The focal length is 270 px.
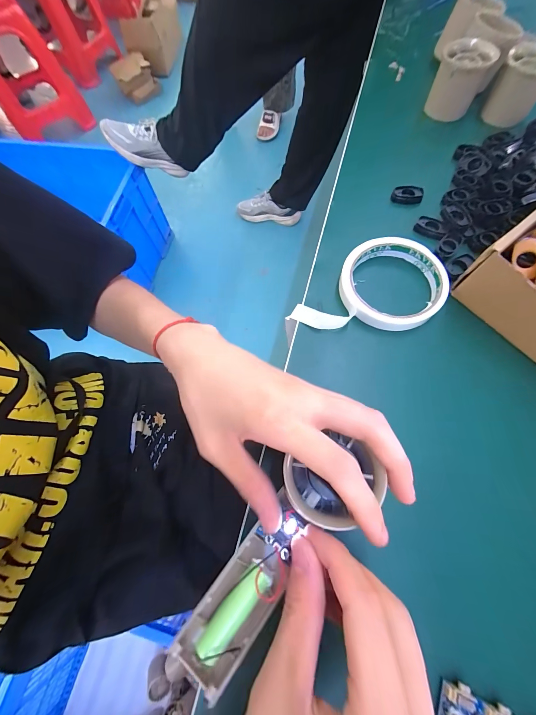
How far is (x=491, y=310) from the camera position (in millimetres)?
226

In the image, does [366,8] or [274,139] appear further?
[274,139]

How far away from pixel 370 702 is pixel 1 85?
2072mm

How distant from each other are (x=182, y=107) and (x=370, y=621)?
3.660 ft

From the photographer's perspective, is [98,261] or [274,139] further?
[274,139]

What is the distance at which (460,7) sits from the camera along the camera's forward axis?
12.84 inches

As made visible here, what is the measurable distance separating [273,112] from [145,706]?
83.57 inches

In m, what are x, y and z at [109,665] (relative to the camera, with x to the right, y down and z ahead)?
(-0.417, 0.811, 0.704)

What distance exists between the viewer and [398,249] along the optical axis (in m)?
0.260

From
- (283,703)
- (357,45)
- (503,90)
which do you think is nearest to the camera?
(283,703)

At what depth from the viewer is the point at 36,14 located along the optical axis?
1291mm

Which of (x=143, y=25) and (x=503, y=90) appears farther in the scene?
(x=143, y=25)

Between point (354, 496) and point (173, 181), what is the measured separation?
148.6cm

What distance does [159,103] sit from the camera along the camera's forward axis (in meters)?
1.349

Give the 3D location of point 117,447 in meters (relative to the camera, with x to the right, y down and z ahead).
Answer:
(-0.174, 0.105, 0.310)

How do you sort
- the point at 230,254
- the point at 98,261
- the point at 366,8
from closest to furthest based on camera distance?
the point at 98,261, the point at 366,8, the point at 230,254

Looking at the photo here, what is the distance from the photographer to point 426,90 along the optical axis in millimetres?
351

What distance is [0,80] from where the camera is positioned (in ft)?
3.807

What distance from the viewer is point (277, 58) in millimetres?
622

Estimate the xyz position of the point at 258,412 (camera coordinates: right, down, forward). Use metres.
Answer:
(-0.005, 0.031, 0.149)

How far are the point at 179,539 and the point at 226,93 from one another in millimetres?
1018

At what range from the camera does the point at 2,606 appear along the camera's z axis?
0.799 feet
